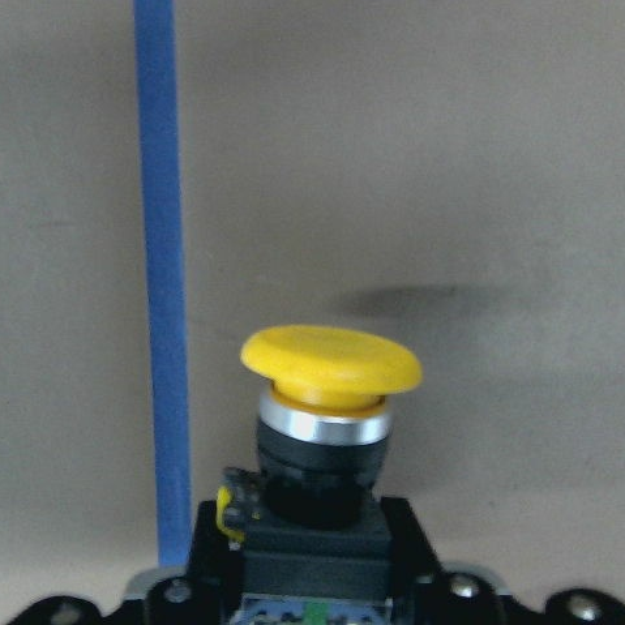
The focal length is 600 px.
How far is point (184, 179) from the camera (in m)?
0.16
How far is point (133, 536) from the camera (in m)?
0.17
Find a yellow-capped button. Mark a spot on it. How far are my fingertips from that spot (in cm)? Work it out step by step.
Where the fingertips would meet: pixel (309, 531), depth ≈ 16.0 cm
Yellow-capped button: pixel (333, 369), depth ≈ 13.2 cm
Forward = object depth − fingertip depth = 13.2 − 16.0 = -2.8 cm
Right of the fingertips ≈ 0.3 cm
Down from the fingertips ≈ -4.6 cm
Total distance = √(forward² + right² + down²) = √((-2.8)² + 0.3² + (-4.6)²) = 5.4 cm
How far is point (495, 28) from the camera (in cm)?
16.0
